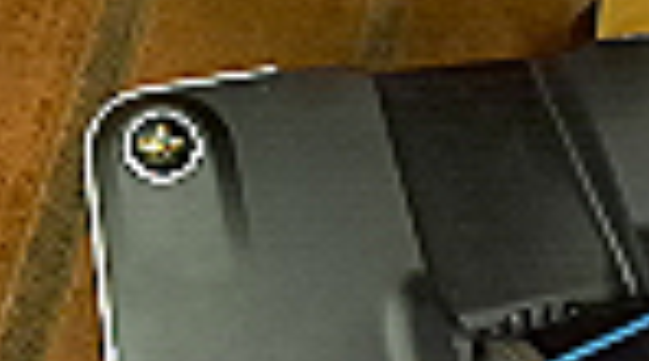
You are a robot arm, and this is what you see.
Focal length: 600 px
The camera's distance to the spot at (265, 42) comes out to 785 mm.
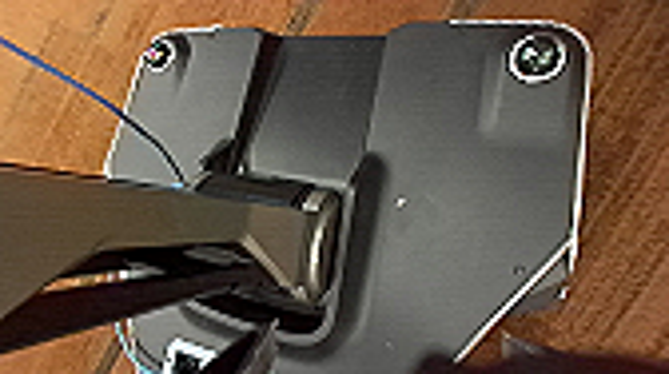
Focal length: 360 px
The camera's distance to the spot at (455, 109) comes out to 417 mm.
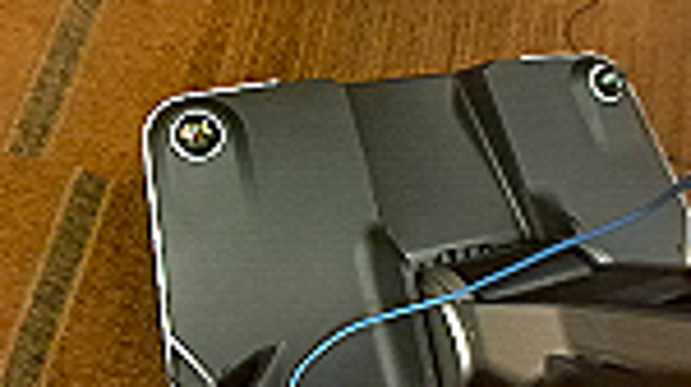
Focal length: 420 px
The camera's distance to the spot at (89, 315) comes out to 627 mm.
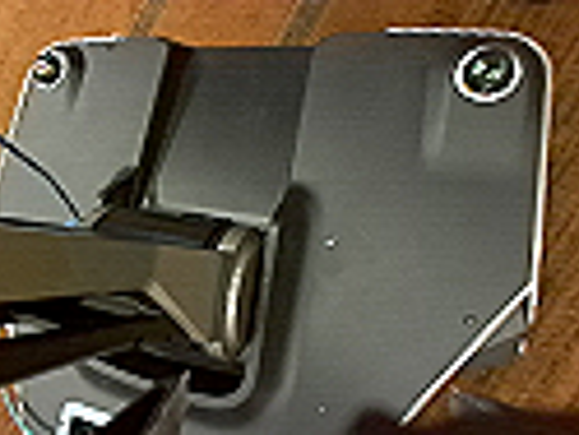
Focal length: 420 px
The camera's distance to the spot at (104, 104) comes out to 522 mm.
